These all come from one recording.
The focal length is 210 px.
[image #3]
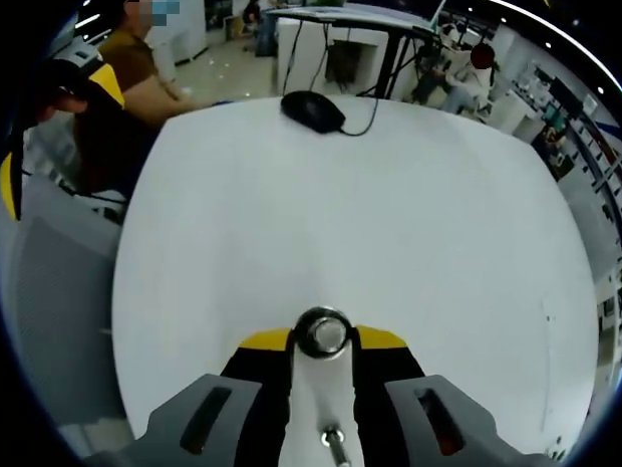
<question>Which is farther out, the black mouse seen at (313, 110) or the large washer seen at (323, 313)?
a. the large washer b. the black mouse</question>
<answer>b. the black mouse</answer>
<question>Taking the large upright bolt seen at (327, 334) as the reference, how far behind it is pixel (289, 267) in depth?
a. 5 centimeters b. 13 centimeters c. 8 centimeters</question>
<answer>c. 8 centimeters</answer>
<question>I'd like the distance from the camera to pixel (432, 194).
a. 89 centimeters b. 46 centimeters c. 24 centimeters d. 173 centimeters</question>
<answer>c. 24 centimeters</answer>
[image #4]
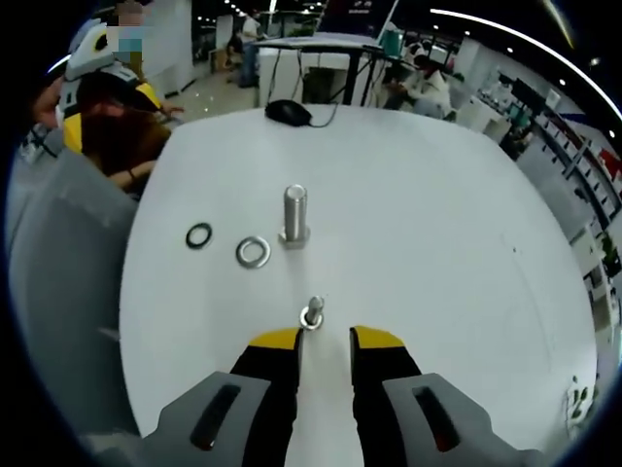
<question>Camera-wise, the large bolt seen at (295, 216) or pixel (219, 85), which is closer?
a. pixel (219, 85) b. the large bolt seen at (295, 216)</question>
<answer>b. the large bolt seen at (295, 216)</answer>
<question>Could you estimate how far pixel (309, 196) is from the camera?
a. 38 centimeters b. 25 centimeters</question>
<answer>b. 25 centimeters</answer>
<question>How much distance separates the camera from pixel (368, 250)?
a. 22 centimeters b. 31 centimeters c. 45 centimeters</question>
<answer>a. 22 centimeters</answer>
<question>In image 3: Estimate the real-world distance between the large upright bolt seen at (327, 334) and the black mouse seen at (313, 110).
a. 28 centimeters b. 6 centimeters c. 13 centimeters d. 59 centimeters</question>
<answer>a. 28 centimeters</answer>
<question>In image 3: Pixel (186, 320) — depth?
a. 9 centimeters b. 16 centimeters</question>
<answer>b. 16 centimeters</answer>
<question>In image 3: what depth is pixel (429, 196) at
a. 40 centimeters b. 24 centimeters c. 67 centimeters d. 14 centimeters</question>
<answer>b. 24 centimeters</answer>
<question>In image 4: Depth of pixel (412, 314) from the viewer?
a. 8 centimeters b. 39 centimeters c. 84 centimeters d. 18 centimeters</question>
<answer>d. 18 centimeters</answer>
